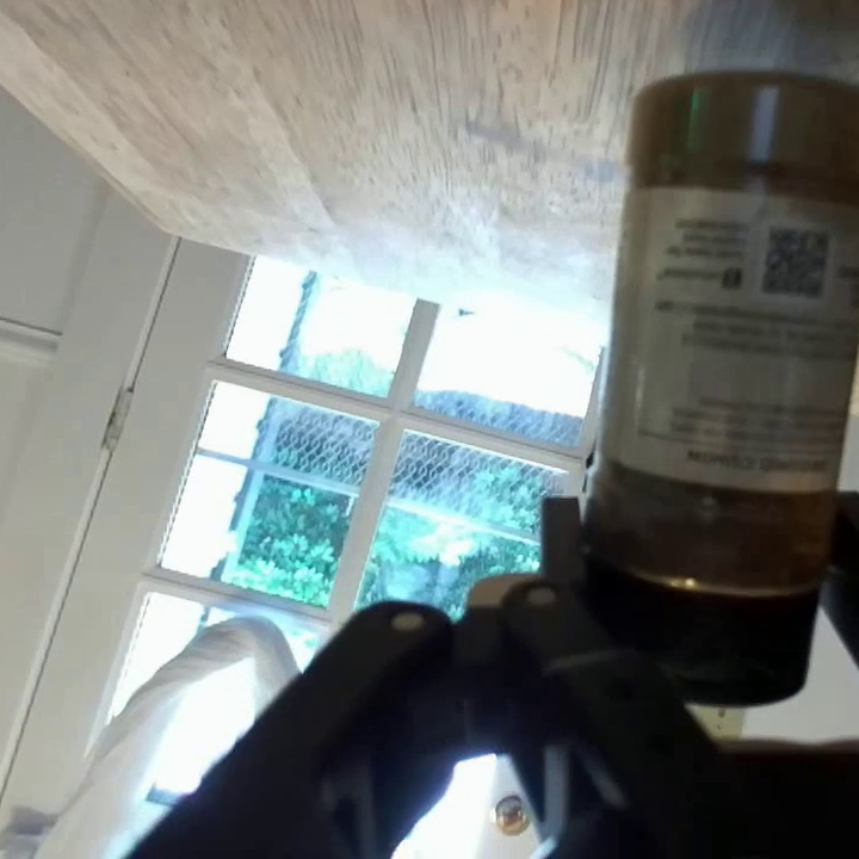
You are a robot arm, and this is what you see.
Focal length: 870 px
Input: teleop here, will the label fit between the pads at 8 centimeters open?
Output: Yes
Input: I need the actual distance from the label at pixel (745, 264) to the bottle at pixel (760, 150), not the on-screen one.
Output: Just about 1.6 centimeters.
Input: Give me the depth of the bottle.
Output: The camera is 12.7 centimeters from the bottle.
